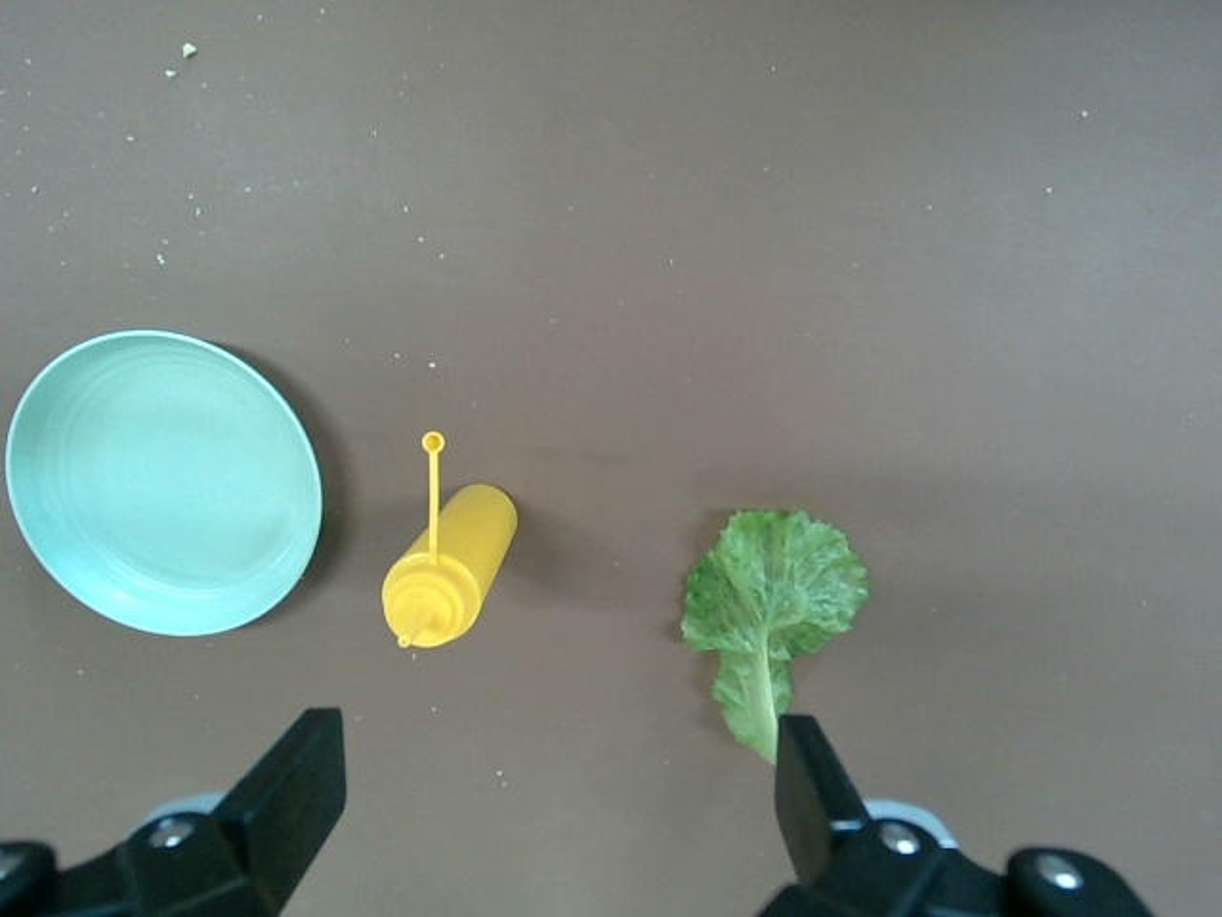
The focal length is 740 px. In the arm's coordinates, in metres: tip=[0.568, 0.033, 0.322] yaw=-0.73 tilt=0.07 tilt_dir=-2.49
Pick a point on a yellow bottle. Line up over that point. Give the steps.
Yellow bottle: pixel (434, 591)
Spot straight below the gripper: (600, 462)
Error right in the image ≈ -0.073 m
Error up in the image ≈ -0.032 m
Image right, in the arm's axes = (cos(yaw), sin(yaw)) = (cos(-0.73), sin(-0.73)) = (0.745, -0.667)
Image up, in the arm's axes = (-sin(yaw), cos(yaw)) = (0.667, 0.745)
Move = error right × image right + error up × image up = -0.073 × (0.745, -0.667) + (-0.032) × (0.667, 0.745) = (-0.076, 0.025) m
Goal = tip + move = (0.568, 0.033) + (-0.076, 0.025) = (0.492, 0.058) m
Length of the move = √((-0.076)² + 0.025²) = 0.080 m
Lined up before the move (within 0.02 m)? 0.080 ≥ 0.02, so no
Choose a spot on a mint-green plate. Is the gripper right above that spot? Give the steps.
Mint-green plate: pixel (163, 469)
Spot straight below the gripper: (600, 462)
Error right in the image ≈ -0.287 m
Error up in the image ≈ 0.000 m
Image right, in the arm's axes = (cos(yaw), sin(yaw)) = (cos(-0.73), sin(-0.73)) = (0.745, -0.667)
Image up, in the arm's axes = (-sin(yaw), cos(yaw)) = (0.667, 0.745)
Move = error right × image right + error up × image up = -0.287 × (0.745, -0.667) + 0.000 × (0.667, 0.745) = (-0.214, 0.191) m
Goal = tip + move = (0.568, 0.033) + (-0.214, 0.191) = (0.354, 0.224) m
Length of the move = √((-0.214)² + 0.191²) = 0.287 m
Lined up (within 0.02 m)? 0.287 ≥ 0.02, so no
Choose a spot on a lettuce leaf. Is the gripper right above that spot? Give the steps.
Lettuce leaf: pixel (778, 587)
Spot straight below the gripper: (600, 462)
Error right in the image ≈ 0.115 m
Error up in the image ≈ -0.081 m
Image right, in the arm's axes = (cos(yaw), sin(yaw)) = (cos(-0.73), sin(-0.73)) = (0.745, -0.667)
Image up, in the arm's axes = (-sin(yaw), cos(yaw)) = (0.667, 0.745)
Move = error right × image right + error up × image up = 0.115 × (0.745, -0.667) + (-0.081) × (0.667, 0.745) = (0.032, -0.137) m
Goal = tip + move = (0.568, 0.033) + (0.032, -0.137) = (0.600, -0.104) m
Length of the move = √(0.032² + (-0.137)²) = 0.141 m
Lined up (within 0.02 m)? 0.141 ≥ 0.02, so no
